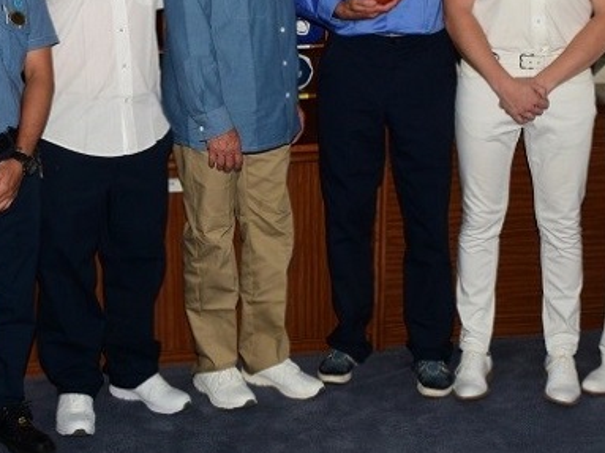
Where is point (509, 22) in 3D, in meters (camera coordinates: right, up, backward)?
(0.64, 0.64, -3.94)

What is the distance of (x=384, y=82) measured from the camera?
13.1ft

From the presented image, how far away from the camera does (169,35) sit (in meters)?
3.74

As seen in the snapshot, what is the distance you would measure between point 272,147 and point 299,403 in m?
0.86

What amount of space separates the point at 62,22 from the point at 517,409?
1.91 metres

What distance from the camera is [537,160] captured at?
4.10 m

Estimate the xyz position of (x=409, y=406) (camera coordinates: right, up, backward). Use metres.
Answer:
(0.35, -0.59, -4.13)

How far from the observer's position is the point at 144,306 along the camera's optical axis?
3.95m

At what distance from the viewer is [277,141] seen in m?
3.94

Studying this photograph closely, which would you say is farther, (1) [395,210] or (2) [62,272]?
(1) [395,210]

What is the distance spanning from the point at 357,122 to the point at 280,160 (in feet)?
0.94

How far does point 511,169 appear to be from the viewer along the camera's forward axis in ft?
14.6

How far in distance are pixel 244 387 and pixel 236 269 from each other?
392 millimetres

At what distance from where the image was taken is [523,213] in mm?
4723

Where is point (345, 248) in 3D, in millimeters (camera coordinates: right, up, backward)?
(141, -74, -4246)

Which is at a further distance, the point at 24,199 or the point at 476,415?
the point at 476,415

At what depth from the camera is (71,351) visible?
3.86m

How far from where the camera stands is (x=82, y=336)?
3.84 m

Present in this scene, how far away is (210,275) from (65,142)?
69 centimetres

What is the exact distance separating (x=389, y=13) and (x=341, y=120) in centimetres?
37
